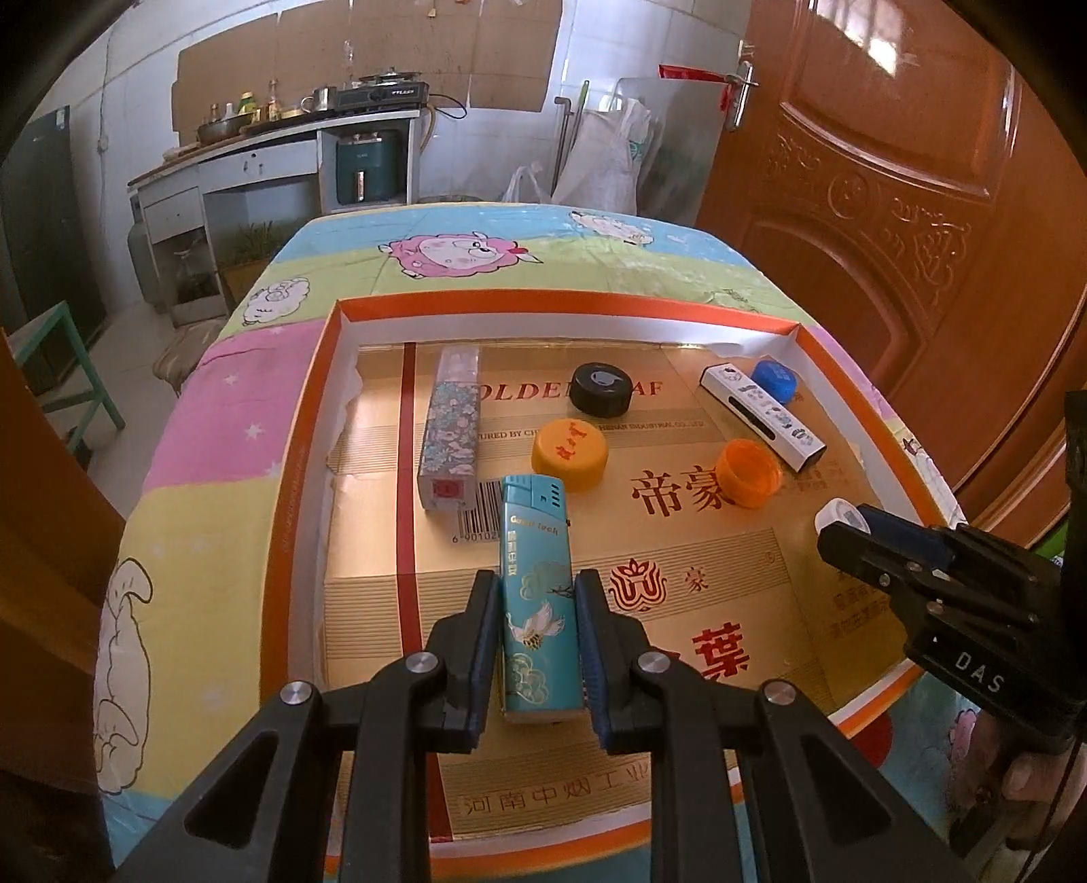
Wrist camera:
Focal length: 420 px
If the two objects were actually the same size, which would look bigger in the image, the black round cap near (602, 390) or the teal plastic lighter?
The teal plastic lighter
Cutting away the image from the bottom up, is the black round cap near (602, 390) gone before the teal plastic lighter?
No
A rope from the camera is just long enough to reach the black round cap near (602, 390). Would it reach the teal plastic lighter too?
Yes
